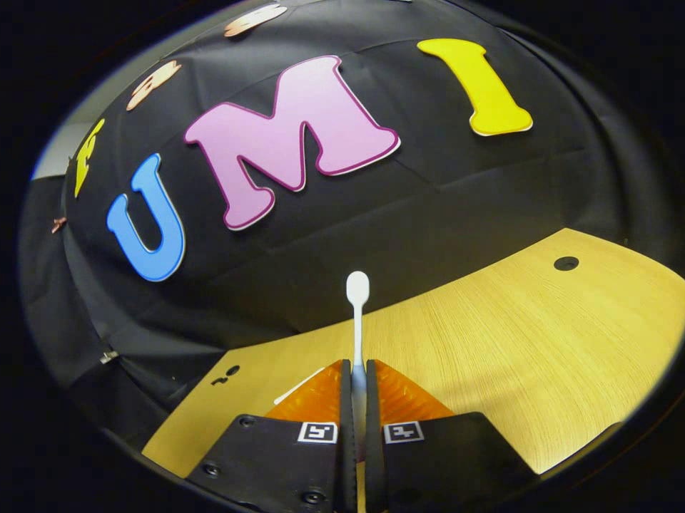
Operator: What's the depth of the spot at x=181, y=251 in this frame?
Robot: ~43.9 cm.
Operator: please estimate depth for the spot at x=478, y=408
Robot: ~16.1 cm.
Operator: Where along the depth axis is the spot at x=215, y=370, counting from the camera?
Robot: ~56.9 cm.
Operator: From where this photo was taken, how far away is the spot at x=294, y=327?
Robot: ~54.9 cm.
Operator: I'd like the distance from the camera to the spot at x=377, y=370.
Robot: ~12.0 cm.
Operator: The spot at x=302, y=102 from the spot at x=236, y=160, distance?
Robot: ~16.7 cm.
